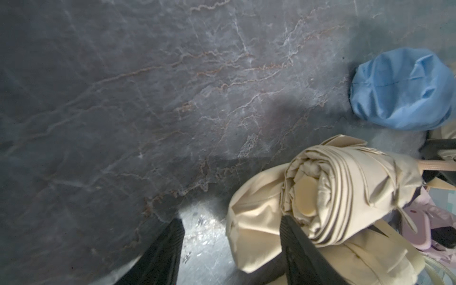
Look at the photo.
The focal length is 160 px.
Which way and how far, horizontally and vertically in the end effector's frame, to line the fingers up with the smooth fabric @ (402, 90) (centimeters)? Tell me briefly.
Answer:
It's 14.1 centimeters to the right and 6.2 centimeters up.
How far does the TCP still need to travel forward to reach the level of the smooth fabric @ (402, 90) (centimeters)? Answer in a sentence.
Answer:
The axial distance from the jaws to the smooth fabric @ (402, 90) is 6.9 centimeters.
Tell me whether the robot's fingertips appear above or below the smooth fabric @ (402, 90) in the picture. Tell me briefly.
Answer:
In the picture, the robot's fingertips are below the smooth fabric @ (402, 90).
